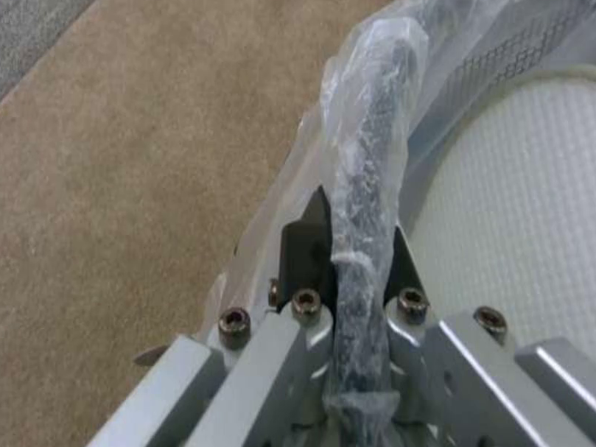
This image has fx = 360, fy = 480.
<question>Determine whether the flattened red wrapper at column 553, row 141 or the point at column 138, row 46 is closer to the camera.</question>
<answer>I can't spot any flattened red wrapper.</answer>
<question>Give the pixel coordinates of the trash bin.</question>
<answer>column 376, row 135</answer>
